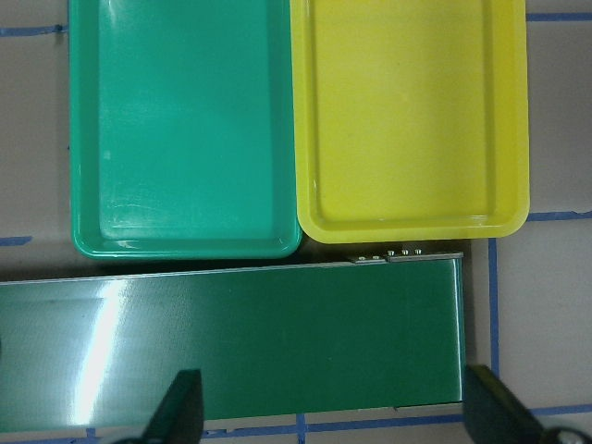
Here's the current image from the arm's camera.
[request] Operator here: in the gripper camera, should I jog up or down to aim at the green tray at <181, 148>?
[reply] up
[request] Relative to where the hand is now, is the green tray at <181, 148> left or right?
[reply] left
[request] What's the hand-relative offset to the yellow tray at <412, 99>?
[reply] right by 12 centimetres, up by 17 centimetres, forward by 36 centimetres
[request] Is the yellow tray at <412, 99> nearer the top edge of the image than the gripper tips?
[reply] yes
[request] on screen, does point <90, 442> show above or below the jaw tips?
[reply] below
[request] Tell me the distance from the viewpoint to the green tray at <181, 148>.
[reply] 50 centimetres
